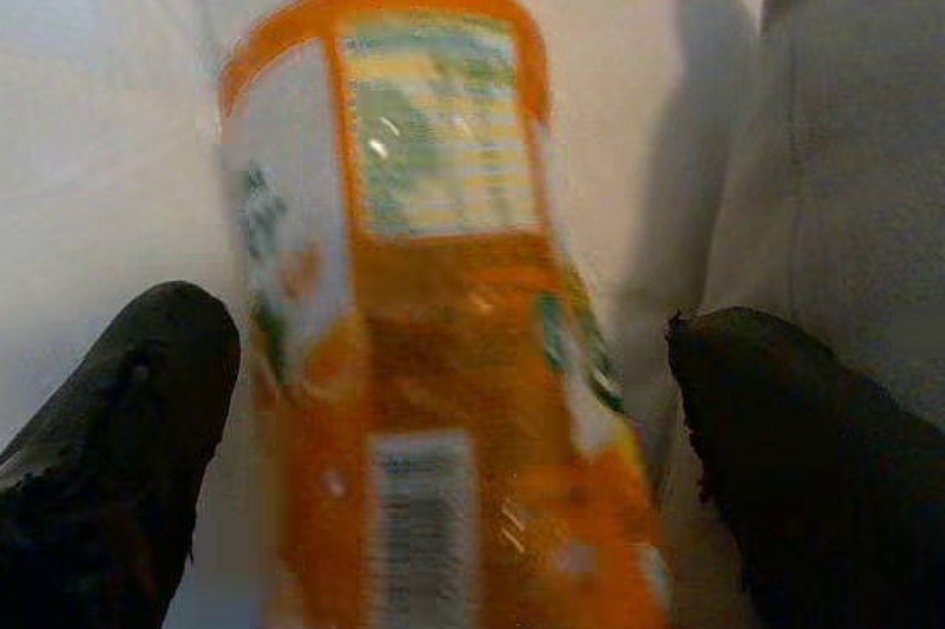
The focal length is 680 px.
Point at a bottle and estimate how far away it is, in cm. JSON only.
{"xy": [467, 527], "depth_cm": 7.1}
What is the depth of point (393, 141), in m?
0.084
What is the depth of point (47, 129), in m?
0.131
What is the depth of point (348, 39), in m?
0.088
